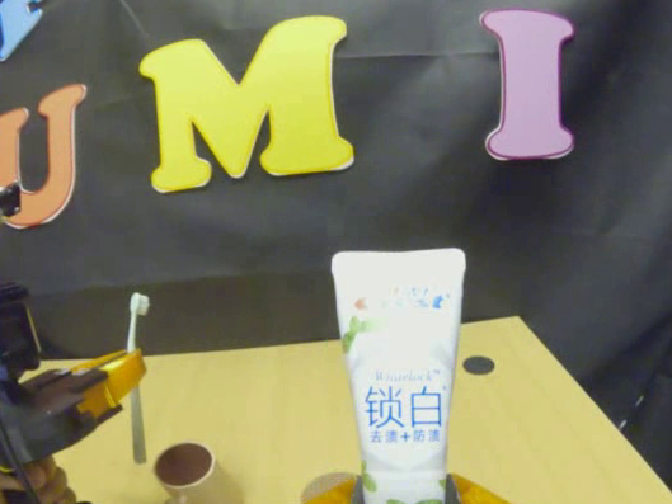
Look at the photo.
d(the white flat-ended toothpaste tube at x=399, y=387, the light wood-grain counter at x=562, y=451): 45.0 centimeters
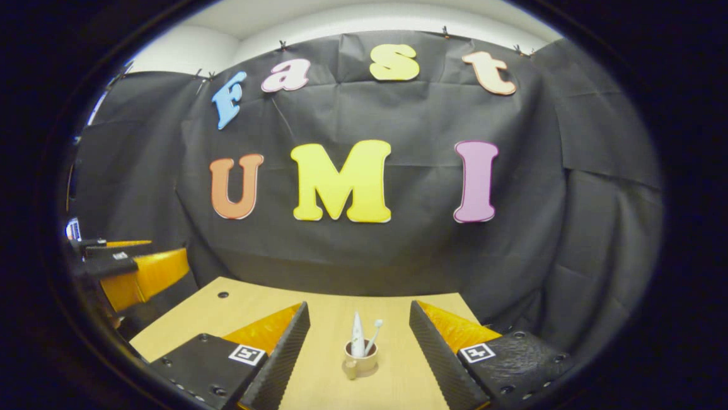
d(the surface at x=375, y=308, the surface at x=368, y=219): 36.6 centimeters
